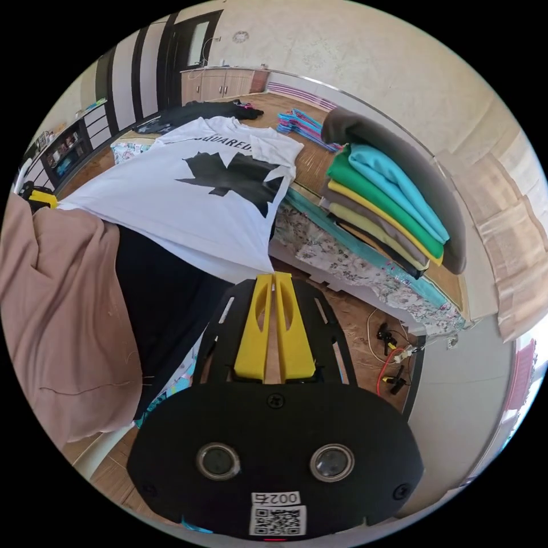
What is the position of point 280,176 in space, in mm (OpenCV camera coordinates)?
(12, -262, 369)

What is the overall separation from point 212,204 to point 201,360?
0.225m

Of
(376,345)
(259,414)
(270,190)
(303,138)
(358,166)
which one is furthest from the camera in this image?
(376,345)

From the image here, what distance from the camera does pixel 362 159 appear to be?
20.5 centimetres

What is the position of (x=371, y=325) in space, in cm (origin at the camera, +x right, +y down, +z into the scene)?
(58.6, 29.0, 85.7)

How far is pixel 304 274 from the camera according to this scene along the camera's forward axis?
86.7 cm

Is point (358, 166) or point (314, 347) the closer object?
point (314, 347)

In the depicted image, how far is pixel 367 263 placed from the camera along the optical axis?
48.3 cm

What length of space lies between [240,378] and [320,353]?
0.118 feet

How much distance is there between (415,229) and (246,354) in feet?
1.229

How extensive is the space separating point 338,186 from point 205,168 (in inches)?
13.03

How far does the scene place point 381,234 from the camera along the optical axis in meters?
0.321

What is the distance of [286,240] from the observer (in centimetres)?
58.8

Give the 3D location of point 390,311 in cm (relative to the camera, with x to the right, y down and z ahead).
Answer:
(70.8, 21.2, 83.2)

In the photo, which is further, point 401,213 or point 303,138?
point 303,138

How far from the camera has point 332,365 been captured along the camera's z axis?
2.36 inches

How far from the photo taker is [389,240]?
320 mm

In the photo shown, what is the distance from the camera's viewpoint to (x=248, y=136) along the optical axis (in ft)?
1.490

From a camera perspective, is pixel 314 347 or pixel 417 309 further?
pixel 417 309

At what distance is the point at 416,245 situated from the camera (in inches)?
10.63

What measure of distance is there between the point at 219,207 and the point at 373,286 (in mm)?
628

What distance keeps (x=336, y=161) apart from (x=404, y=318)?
3.427 feet

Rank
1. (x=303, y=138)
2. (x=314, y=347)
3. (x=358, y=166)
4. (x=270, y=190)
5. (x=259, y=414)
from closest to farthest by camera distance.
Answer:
(x=259, y=414) → (x=314, y=347) → (x=358, y=166) → (x=270, y=190) → (x=303, y=138)
